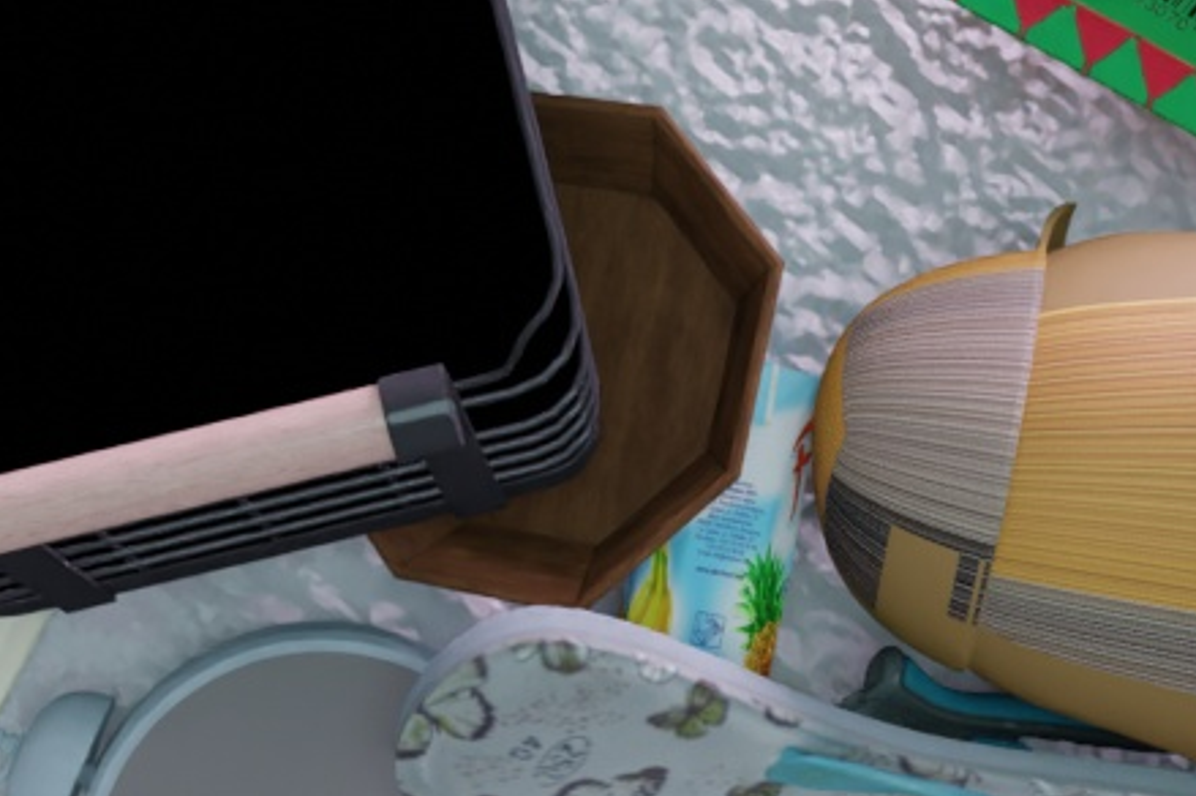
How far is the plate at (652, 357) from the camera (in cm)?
61.7
